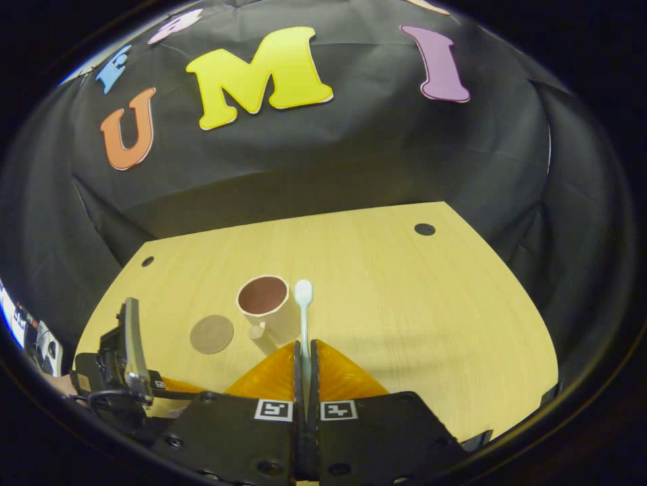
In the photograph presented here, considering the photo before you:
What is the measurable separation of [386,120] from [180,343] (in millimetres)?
697

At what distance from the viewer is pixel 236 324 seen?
34.0 cm

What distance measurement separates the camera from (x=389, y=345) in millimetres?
276

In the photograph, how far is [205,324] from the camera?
341 mm

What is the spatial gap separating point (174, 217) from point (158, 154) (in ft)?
0.82

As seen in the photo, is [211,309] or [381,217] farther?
[381,217]

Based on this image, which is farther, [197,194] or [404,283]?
[197,194]

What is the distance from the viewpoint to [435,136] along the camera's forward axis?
441mm

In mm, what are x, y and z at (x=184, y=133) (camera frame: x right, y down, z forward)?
(-383, -358, 447)

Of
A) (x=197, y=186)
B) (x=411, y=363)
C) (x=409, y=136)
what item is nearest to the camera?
(x=411, y=363)

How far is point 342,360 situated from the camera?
111 mm

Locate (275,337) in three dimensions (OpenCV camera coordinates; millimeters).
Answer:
(-67, 153, 280)

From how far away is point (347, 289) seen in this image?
38.3cm

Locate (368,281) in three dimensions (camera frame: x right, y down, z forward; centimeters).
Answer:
(8.3, 8.0, 39.1)

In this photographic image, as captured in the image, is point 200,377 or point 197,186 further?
point 197,186

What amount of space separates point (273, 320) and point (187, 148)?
22.49 inches

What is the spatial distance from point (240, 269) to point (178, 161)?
0.42 meters

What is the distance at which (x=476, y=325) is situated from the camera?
26.6cm

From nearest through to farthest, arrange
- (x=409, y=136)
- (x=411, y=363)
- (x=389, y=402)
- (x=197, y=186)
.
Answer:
(x=389, y=402)
(x=411, y=363)
(x=409, y=136)
(x=197, y=186)

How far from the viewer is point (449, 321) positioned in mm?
287

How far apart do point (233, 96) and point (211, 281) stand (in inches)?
20.72

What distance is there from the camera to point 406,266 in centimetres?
41.0

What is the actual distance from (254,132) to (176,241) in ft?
1.58
